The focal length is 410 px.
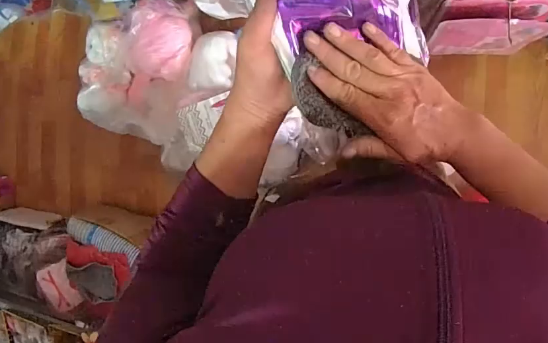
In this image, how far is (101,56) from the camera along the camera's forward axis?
115.9cm

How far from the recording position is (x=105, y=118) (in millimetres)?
1200

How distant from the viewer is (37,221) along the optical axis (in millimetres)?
1424

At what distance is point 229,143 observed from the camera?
35.5cm

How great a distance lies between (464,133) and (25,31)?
1.76 metres

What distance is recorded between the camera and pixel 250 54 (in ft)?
1.03

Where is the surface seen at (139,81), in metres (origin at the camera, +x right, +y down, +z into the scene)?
(-0.427, -0.279, 1.213)

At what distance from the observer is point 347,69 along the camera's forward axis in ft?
1.05

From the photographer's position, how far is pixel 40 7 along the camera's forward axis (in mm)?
1231

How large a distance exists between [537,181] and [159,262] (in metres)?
0.35

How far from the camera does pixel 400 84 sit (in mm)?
323

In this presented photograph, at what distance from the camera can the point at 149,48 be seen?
3.656ft

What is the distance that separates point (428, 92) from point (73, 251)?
3.710 ft

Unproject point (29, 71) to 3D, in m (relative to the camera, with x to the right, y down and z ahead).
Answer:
(-1.059, -0.406, 1.477)

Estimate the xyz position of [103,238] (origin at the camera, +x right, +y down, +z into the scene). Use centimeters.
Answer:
(-50.3, 20.2, 111.3)
